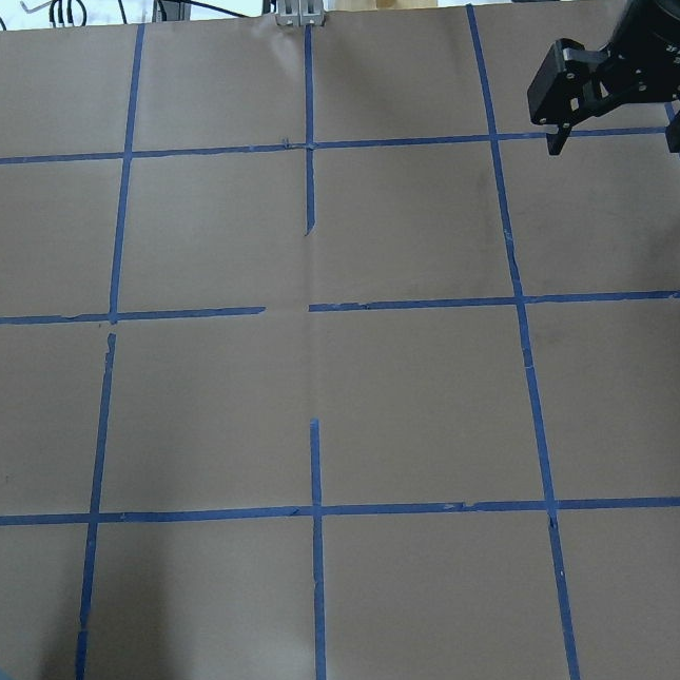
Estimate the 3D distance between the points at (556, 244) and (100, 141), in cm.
61.2
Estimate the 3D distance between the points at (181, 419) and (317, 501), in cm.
18.0
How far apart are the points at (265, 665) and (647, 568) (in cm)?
39.6
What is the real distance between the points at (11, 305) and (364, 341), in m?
0.435
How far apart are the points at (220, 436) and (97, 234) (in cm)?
31.7
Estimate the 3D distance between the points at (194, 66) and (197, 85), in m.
0.033
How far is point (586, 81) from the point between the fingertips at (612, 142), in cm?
7.7
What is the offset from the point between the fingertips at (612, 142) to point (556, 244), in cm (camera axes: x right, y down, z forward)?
7.2, 4.5, 32.8
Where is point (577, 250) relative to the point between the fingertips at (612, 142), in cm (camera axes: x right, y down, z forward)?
9.7, 5.3, 32.5
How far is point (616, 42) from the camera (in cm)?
46.4
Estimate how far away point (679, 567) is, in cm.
74.3
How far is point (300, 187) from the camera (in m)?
0.957
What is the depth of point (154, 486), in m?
0.803
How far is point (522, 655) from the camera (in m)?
0.717
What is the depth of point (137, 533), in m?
0.787
